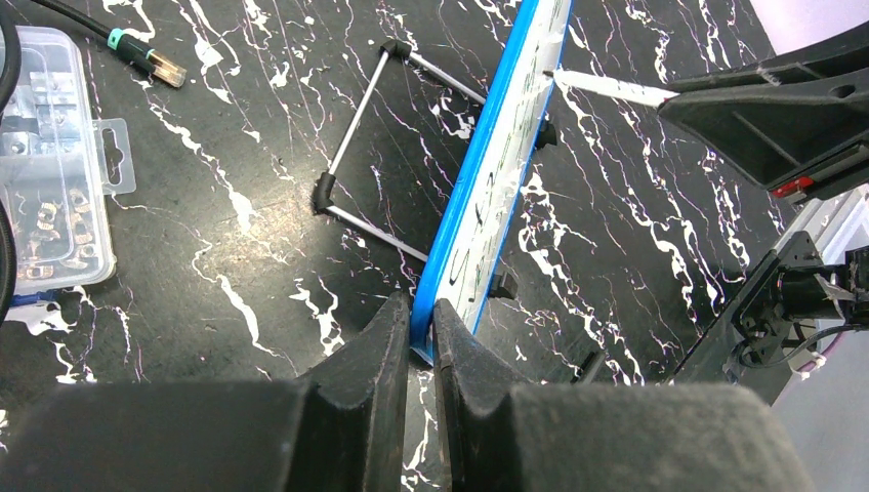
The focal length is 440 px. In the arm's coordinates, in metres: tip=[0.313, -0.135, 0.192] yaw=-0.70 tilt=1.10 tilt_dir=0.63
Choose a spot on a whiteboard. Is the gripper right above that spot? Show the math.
Whiteboard: pixel (442, 281)
Spot straight below the gripper: (313, 313)
Error right in the picture ≈ 0.002 m
Error up in the picture ≈ 0.007 m
Picture right, in the arm's axes = (cos(yaw), sin(yaw)) = (cos(-0.70), sin(-0.70)) = (0.765, -0.644)
Picture up, in the arm's axes = (-sin(yaw), cos(yaw)) = (0.644, 0.765)
Move = error right * picture right + error up * picture up = 0.002 * (0.765, -0.644) + 0.007 * (0.644, 0.765) = (0.006, 0.004) m
Target = tip + move = (0.313, -0.135) + (0.006, 0.004) = (0.319, -0.131) m
Distance to move = sqrt(0.006^2 + 0.004^2) = 0.007 m
Lined up (within 0.02 m)? 0.007 < 0.02, so yes
